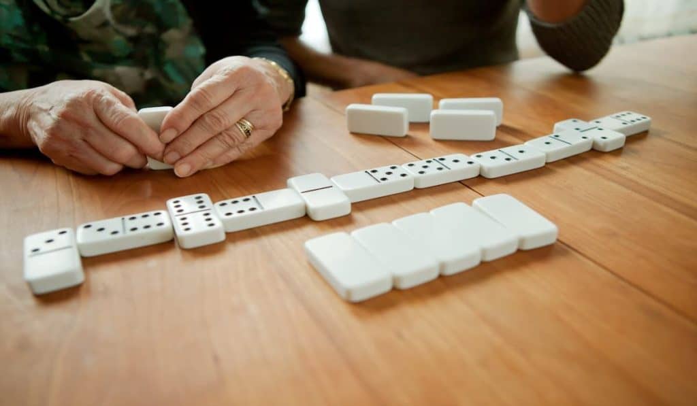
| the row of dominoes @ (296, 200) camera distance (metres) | 0.408 |
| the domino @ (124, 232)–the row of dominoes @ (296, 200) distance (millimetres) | 94 |
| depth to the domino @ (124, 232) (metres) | 0.381 |
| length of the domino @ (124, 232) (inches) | 2.0 |
